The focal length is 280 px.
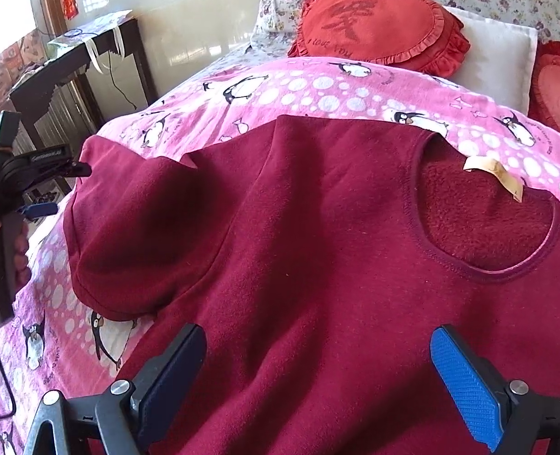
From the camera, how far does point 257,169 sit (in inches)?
7.90

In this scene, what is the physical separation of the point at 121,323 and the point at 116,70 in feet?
5.35

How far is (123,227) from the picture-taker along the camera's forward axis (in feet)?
0.60

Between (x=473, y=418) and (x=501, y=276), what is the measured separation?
98mm

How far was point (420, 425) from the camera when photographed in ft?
0.33

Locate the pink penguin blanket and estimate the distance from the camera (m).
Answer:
(312, 91), 0.250 m

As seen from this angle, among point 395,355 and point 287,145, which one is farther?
point 287,145

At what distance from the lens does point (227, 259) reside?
17.9 cm

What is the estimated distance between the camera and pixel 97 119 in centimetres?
183.9

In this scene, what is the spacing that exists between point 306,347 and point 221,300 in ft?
0.18

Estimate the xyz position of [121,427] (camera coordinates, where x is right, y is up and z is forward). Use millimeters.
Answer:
(-43, -49, 51)

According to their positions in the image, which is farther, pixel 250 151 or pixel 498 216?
pixel 250 151

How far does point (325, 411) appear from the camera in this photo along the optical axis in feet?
0.37

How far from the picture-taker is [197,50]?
1220mm

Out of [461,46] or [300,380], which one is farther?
[461,46]

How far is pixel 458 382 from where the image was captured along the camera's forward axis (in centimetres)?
7.2

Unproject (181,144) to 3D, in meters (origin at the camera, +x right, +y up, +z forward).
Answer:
(-0.102, 0.086, 0.270)

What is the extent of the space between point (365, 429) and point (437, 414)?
0.04m
